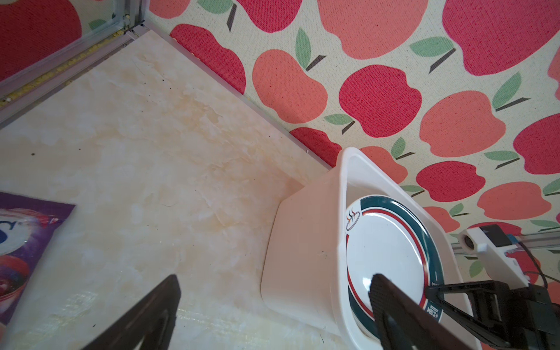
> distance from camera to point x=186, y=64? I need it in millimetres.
396
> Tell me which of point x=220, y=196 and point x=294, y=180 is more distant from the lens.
point x=294, y=180
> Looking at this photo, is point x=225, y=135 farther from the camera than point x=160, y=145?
yes
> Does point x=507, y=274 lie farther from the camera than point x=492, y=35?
no
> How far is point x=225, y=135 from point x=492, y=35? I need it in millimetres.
480
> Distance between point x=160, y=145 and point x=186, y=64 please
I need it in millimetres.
185
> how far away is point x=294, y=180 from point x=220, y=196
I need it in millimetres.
185
